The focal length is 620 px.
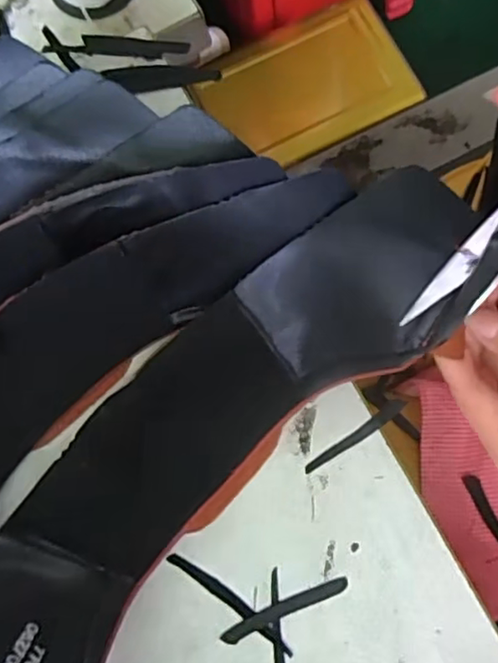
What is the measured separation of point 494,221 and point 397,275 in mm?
49

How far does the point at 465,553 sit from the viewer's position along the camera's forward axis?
0.37 meters

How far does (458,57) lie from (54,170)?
1158 mm

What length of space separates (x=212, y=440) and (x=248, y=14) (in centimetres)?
97.2

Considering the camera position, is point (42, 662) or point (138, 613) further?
point (138, 613)

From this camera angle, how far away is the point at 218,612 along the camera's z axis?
12.45 inches

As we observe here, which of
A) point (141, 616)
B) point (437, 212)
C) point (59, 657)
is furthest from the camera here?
point (141, 616)

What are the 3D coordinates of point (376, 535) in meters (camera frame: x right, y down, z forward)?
(0.066, 0.098, 0.308)

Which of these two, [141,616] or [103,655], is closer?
[103,655]

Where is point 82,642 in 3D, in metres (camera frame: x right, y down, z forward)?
(-0.065, 0.128, 0.291)

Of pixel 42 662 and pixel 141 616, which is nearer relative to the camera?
pixel 42 662

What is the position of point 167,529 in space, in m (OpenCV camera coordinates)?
(-0.034, 0.091, 0.315)

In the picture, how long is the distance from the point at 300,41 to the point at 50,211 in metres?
0.79

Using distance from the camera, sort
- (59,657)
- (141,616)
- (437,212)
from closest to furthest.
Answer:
(437,212)
(59,657)
(141,616)

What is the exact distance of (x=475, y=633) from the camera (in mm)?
293

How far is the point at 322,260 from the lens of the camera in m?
0.28

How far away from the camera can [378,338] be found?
275 millimetres

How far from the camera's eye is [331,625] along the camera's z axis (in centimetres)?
30.7

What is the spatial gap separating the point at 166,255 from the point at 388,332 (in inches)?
4.26

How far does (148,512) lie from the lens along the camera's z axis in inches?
12.37

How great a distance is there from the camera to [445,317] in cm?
25.5

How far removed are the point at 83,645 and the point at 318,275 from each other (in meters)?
0.19

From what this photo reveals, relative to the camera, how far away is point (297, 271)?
28.5 centimetres
